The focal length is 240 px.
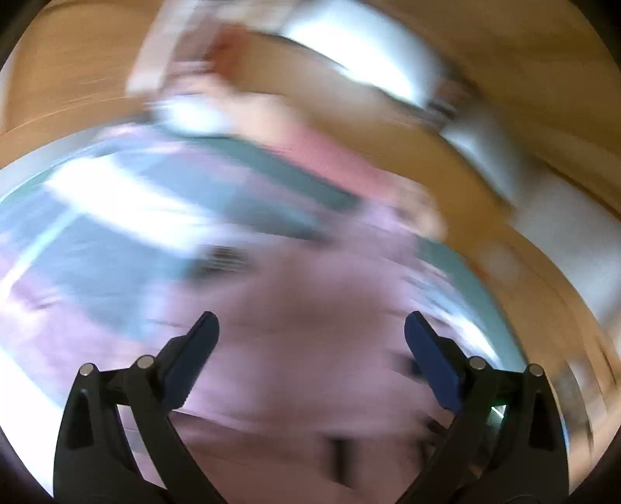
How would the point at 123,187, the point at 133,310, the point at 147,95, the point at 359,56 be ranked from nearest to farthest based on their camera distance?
the point at 133,310, the point at 123,187, the point at 147,95, the point at 359,56

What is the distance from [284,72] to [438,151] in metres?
0.866

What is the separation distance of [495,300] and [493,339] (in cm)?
57.2

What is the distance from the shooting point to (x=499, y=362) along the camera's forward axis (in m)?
0.568

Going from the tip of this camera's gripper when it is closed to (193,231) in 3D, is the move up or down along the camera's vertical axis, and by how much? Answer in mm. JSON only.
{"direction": "up", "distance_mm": 62}

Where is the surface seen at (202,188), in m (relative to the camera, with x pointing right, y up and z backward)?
(-0.232, 0.128, -0.468)

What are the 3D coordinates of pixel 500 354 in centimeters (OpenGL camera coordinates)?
(74.6, -42.0, -64.5)

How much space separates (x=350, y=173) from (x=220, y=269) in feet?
2.363

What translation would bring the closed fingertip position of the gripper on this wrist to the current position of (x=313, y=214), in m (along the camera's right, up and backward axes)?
(0.008, 0.125, -0.509)

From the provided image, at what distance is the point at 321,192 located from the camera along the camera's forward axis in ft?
2.643

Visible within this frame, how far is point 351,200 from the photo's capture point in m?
0.922

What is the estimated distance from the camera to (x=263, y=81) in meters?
0.907

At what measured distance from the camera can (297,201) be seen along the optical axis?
2.143ft

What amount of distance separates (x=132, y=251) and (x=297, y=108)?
988 mm

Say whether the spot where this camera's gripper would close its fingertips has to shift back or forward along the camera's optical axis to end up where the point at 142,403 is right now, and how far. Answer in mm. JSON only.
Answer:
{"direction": "back", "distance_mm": 85}

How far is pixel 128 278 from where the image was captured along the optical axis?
238mm

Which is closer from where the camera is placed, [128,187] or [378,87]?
[128,187]

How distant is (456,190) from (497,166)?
0.370 m

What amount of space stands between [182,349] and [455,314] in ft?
2.526

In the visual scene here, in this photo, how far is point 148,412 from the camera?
4.3cm

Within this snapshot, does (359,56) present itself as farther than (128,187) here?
Yes

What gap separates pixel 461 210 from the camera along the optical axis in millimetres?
1224

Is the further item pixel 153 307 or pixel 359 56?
pixel 359 56

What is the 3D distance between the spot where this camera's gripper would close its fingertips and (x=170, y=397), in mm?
87

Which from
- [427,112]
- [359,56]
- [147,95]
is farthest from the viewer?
[427,112]

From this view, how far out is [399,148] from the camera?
1065 mm

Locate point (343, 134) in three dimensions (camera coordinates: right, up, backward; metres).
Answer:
(0.160, 0.542, -1.045)
